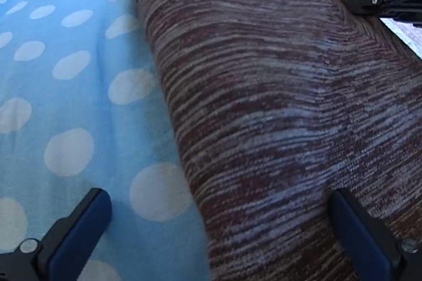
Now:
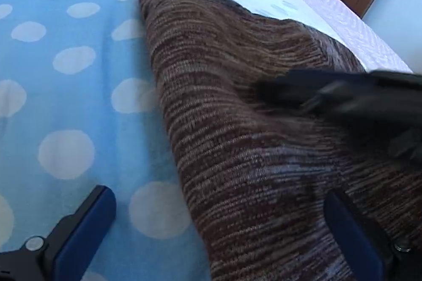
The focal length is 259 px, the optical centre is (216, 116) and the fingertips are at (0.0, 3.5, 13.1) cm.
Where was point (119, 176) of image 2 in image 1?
[119, 163]
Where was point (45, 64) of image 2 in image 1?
[45, 76]
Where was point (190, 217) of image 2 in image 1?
[191, 194]
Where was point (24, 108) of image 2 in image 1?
[30, 119]
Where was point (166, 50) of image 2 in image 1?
[156, 21]
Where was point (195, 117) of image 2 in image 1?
[189, 83]
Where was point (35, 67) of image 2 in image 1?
[37, 81]
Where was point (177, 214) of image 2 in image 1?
[178, 193]
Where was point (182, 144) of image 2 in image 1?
[177, 114]
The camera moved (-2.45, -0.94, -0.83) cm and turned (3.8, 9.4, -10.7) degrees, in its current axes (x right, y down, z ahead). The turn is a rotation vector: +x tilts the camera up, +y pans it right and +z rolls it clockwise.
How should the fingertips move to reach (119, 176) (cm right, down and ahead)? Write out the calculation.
Same point in image 1: (119, 163)
Lens distortion: small
With the camera's turn undone = (119, 163) rotated by (-3.8, -9.4, 10.7) degrees = (56, 161)
Disparity in x = 56 − 119 = -63 px
Pixels from centre = 56 − 216 = -160 px
Depth = (focal length × move right − pixels from centre × move ahead) ÷ disparity = (259 × (-2.45) − (-160) × (-0.83)) ÷ (-63) = (-634.55 − 132.8) ÷ (-63) = -767.35 ÷ (-63) = 12.2 cm
Right of the camera ≈ -4.9 cm
Down from the camera ≈ 3.0 cm
Offset = (right, down, depth) − fingertips = (-4.9, 3.0, 12.2) − (0.0, 3.5, 13.1) = (-4.9, -0.5, -0.9) cm
Between the fingers? maybe
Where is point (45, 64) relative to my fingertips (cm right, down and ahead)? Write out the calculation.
Same point in image 1: (45, 76)
Lens distortion: significant, but it mostly cancels in the depth
With the camera's turn undone = (45, 76) rotated by (-3.8, -9.4, 10.7) degrees = (-10, 50)
Disparity in x = -10 − 45 = -55 px
Pixels from centre = -10 − 216 = -226 px
Depth = (focal length × move right − pixels from centre × move ahead) ÷ disparity = (259 × (-2.45) − (-226) × (-0.83)) ÷ (-55) = (-634.55 − 187.58) ÷ (-55) = -822.13 ÷ (-55) = 14.9 cm
Right of the camera ≈ -11.9 cm
Down from the camera ≈ -3.7 cm
Offset = (right, down, depth) − fingertips = (-11.9, -3.7, 14.9) − (0.0, 3.5, 13.1) = (-11.9, -7.2, 1.8) cm
Between the fingers? no
